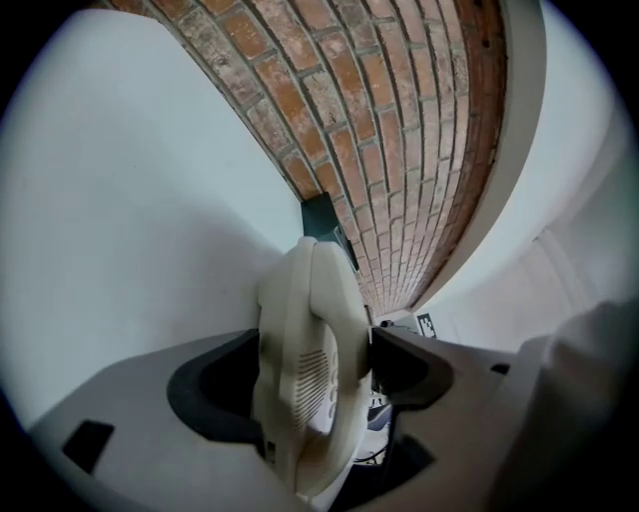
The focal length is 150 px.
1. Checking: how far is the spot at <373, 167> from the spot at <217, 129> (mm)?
353mm
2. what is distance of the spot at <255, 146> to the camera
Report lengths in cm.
24.5cm
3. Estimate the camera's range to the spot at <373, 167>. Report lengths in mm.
350mm
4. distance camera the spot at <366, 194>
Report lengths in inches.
16.5in
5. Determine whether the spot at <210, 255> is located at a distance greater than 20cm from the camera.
no
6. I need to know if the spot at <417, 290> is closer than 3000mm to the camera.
yes
